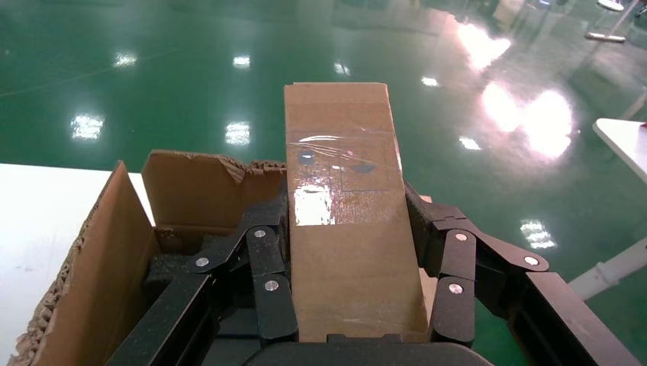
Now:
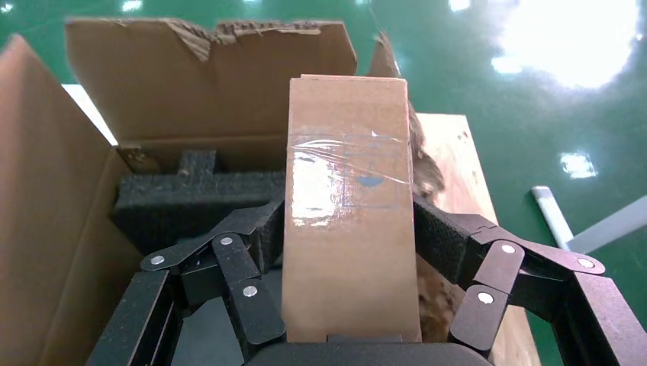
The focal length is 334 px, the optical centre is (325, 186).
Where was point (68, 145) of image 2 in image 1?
[130, 234]
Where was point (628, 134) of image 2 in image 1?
[566, 220]
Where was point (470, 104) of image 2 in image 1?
[435, 185]
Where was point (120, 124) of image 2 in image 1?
[162, 214]
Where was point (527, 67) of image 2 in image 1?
[483, 154]
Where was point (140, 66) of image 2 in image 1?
[191, 181]
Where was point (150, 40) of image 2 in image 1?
[204, 167]
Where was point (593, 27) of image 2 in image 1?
[537, 125]
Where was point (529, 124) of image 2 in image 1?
[485, 205]
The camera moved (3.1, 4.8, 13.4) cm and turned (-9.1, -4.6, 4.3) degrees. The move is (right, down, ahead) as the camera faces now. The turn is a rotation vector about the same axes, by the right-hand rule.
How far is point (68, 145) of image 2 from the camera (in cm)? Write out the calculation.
Same point in image 1: (130, 234)
Lens distortion: small
Corrected for the turn = (130, 234) rotated by (9.1, 4.6, -4.3) degrees = (169, 192)
Disparity in x = 169 - 68 = 101 px
Pixels from centre = 169 - 325 = -156 px
Depth = (focal length * move right - pixels from centre * move ahead) / disparity = (334 * 3.1 - (-156) * 13.4) / 101 = (1035.4 - (-2090.4)) / 101 = 3125.8 / 101 = 30.9 cm
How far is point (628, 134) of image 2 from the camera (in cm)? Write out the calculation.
Same point in image 1: (566, 220)
Lens distortion: small
Corrected for the turn = (566, 220) rotated by (9.1, 4.6, -4.3) degrees = (610, 147)
Disparity in x = 610 - 628 = -18 px
Pixels from centre = 610 - 325 = 285 px
Depth = (focal length * move right - pixels from centre * move ahead) / disparity = (334 * 3.1 - 285 * 13.4) / (-18) = (1035.4 - 3819) / (-18) = -2783.6 / (-18) = 154.6 cm
